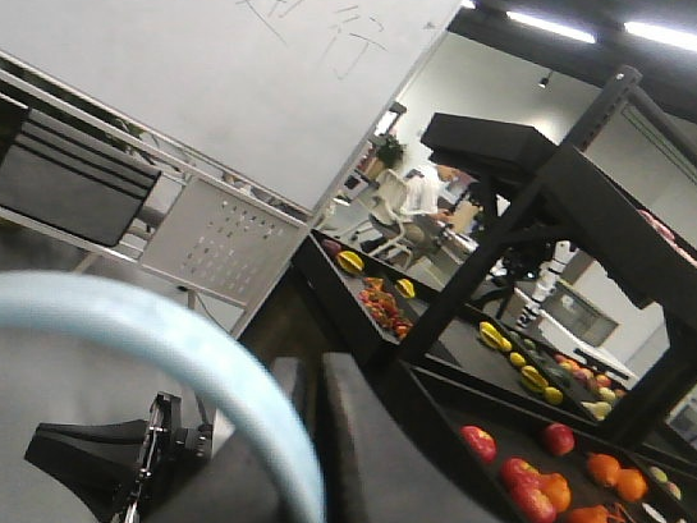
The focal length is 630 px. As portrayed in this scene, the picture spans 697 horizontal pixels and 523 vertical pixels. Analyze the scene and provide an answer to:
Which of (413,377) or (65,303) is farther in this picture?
(413,377)

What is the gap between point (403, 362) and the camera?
1681 mm

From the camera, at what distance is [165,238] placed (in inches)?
79.12

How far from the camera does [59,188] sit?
1.767 m

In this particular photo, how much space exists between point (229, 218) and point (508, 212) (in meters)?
0.914

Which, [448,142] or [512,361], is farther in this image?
[512,361]

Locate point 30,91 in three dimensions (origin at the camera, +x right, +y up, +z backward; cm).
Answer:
(-83.0, 44.4, -159.8)

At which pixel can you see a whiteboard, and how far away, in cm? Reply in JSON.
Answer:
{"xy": [212, 63], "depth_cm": 177.1}

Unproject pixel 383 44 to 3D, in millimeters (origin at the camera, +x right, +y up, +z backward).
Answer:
(107, 677, -1956)

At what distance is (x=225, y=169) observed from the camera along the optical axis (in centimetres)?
195.9

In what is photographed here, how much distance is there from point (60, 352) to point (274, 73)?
1.156 m

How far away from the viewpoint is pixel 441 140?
186.0cm

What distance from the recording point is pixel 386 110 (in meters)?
2.060

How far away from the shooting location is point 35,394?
6.017 feet

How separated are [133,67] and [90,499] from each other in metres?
1.491

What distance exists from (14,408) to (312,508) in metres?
1.924

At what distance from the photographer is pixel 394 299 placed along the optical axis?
2.386m

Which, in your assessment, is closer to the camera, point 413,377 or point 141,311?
point 141,311
